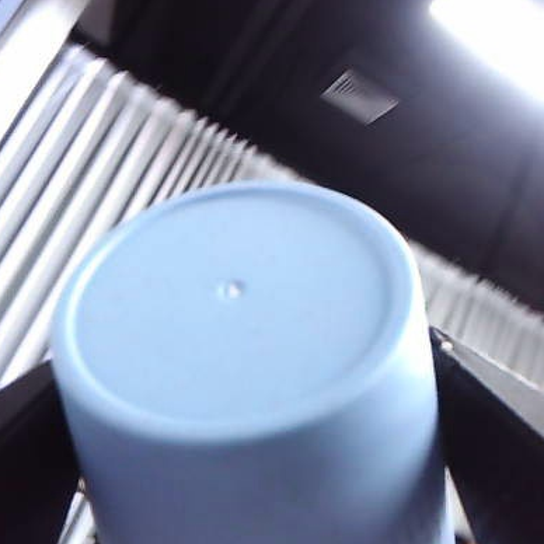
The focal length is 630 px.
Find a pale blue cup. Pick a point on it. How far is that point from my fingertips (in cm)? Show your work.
Where the fingertips would meet: at (262, 351), depth: about 13.3 cm
Pale blue cup: at (237, 306), depth: about 9.4 cm
Ahead = object depth - fingertip depth = 9.4 - 13.3 = -3.9 cm
Right of the fingertips: about -0.4 cm
Down from the fingertips: about -1.4 cm
Total distance = sqrt(ahead^2 + right^2 + down^2) = sqrt((-3.9)^2 + (-0.4)^2 + (-1.4)^2) = 4.2 cm
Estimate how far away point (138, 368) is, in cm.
8.8
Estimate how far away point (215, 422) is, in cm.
8.1
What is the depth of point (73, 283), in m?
0.10
